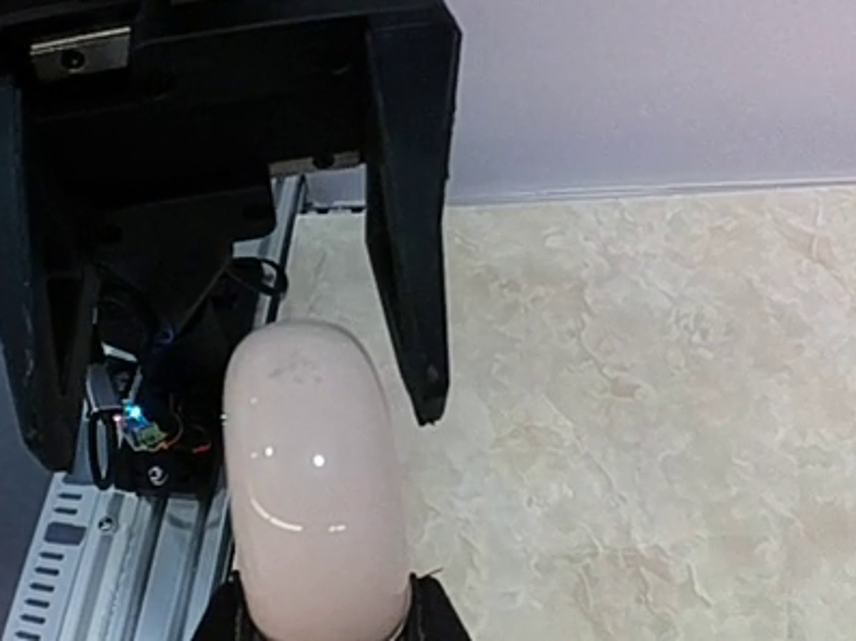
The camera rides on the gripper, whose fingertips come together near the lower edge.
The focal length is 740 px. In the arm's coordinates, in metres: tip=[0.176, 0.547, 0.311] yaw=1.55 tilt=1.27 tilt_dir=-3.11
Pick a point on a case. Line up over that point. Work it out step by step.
Case: at (313, 495)
Where the gripper would land: (329, 611)
Offset right in the picture ≈ 0.003 m
Offset up in the picture ≈ 0.005 m
Picture right, in the arm's axes = (cos(yaw), sin(yaw)) = (cos(1.55), sin(1.55)) = (0.021, 1.000)
Picture up, in the arm's axes = (-sin(yaw), cos(yaw)) = (-1.000, 0.021)
Move = offset right · picture right + offset up · picture up = 0.003 · (0.021, 1.000) + 0.005 · (-1.000, 0.021) = (-0.005, 0.003) m
New position = tip + move = (0.176, 0.547) + (-0.005, 0.003) = (0.171, 0.550) m
Distance to move = √((-0.005)² + 0.003²) = 0.006 m
Already lined up (within 0.02 m)? 0.006 < 0.02, so yes
